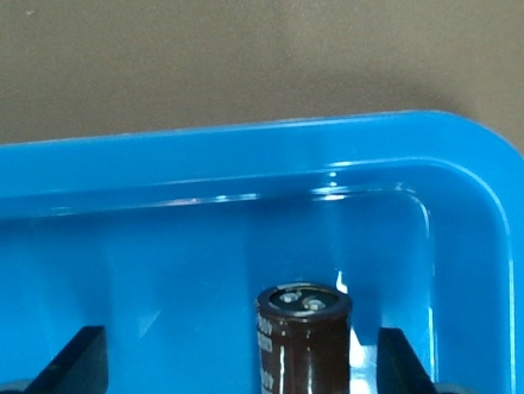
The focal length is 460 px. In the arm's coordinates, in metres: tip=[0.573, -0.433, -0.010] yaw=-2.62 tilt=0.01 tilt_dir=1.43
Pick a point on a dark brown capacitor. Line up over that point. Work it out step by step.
Dark brown capacitor: at (303, 317)
Spot straight below the gripper: (242, 353)
Gap right in the picture: about 0.020 m
Gap up in the picture: about 0.025 m
Picture right, in the arm's axes = (cos(yaw), sin(yaw)) = (cos(-2.62), sin(-2.62)) = (-0.867, -0.498)
Picture up, in the arm's axes = (-sin(yaw), cos(yaw)) = (0.498, -0.867)
Move = gap right * picture right + gap up * picture up = 0.020 * (-0.867, -0.498) + 0.025 * (0.498, -0.867) = (-0.005, -0.032) m
Goal = tip + move = (0.573, -0.433) + (-0.005, -0.032) = (0.568, -0.465) m
Length of the move = sqrt((-0.005)^2 + (-0.032)^2) = 0.032 m
Lined up already (within 0.02 m)? 0.032 >= 0.02, so no
